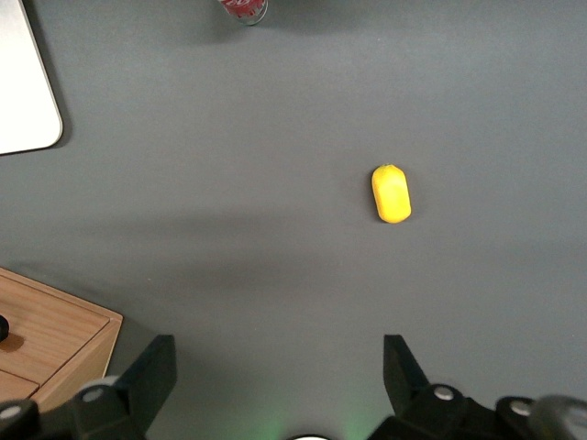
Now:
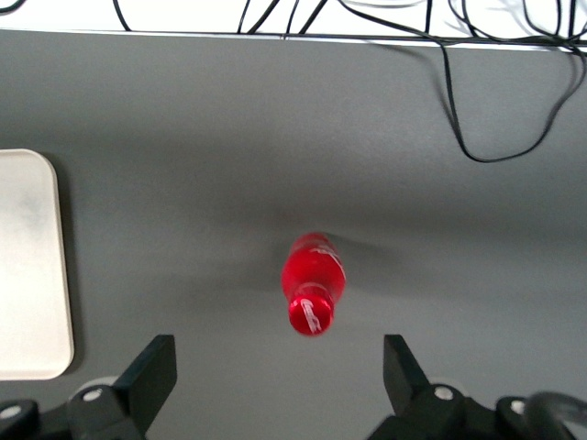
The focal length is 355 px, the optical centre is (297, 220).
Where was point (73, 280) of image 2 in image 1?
[45, 56]
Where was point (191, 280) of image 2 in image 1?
[145, 41]
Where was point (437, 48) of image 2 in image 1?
out of view
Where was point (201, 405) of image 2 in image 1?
[173, 157]
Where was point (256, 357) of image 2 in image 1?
[211, 107]
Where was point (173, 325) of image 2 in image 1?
[138, 87]
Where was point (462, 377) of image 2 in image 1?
[384, 103]
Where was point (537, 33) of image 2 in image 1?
out of view
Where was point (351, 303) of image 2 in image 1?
[284, 45]
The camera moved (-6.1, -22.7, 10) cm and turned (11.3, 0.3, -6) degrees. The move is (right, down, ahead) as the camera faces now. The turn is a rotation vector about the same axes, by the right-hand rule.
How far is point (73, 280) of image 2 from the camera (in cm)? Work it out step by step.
Same point in image 1: (45, 56)
Lens distortion: small
With the camera's turn undone = (45, 56) rotated by (-11.3, -0.3, 6) degrees = (74, 111)
Disparity in y = 111 − 280 = -169 px
Pixels from centre = 111 − 220 = -109 px
Depth = (focal length × move down − pixels from centre × move ahead) / disparity = (355 × (-22.7) − (-109) × 10) / (-169) = (-8058.5 − (-1090)) / (-169) = -6968.5 / (-169) = 41.2 cm
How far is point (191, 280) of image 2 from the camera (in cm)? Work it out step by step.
Same point in image 1: (145, 41)
Lens distortion: small
With the camera's turn undone = (145, 41) rotated by (-11.3, -0.3, 6) degrees = (169, 108)
Disparity in y = 108 − 280 = -172 px
Pixels from centre = 108 − 220 = -112 px
Depth = (focal length × move down − pixels from centre × move ahead) / disparity = (355 × (-22.7) − (-112) × 10) / (-172) = (-8058.5 − (-1120)) / (-172) = -6938.5 / (-172) = 40.3 cm
